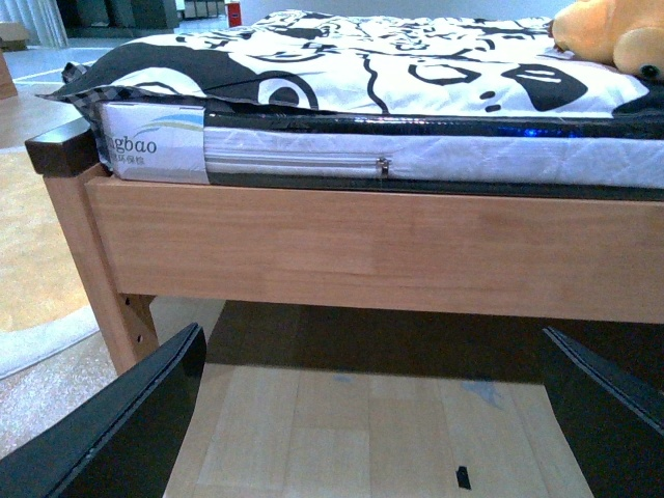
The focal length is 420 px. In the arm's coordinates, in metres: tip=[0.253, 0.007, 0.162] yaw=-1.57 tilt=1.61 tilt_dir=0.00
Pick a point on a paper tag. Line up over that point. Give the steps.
Paper tag: at (153, 139)
Spot straight below the gripper: below the picture
Offset right in the picture ≈ -0.199 m
Offset up in the picture ≈ 0.375 m
Picture right, in the arm's axes = (cos(yaw), sin(yaw)) = (cos(-1.57), sin(-1.57)) = (0.001, -1.000)
Picture up, in the arm's axes = (-sin(yaw), cos(yaw)) = (1.000, 0.001)
Move = offset right × picture right + offset up × picture up = -0.199 × (0.001, -1.000) + 0.375 × (1.000, 0.001) = (0.375, 0.199) m
New position = tip + move = (0.253, 0.007) + (0.375, 0.199) = (0.628, 0.206) m
Length of the move = √(0.375² + 0.199²) = 0.425 m
Already lined up (within 0.02 m)? 0.425 ≥ 0.02, so no
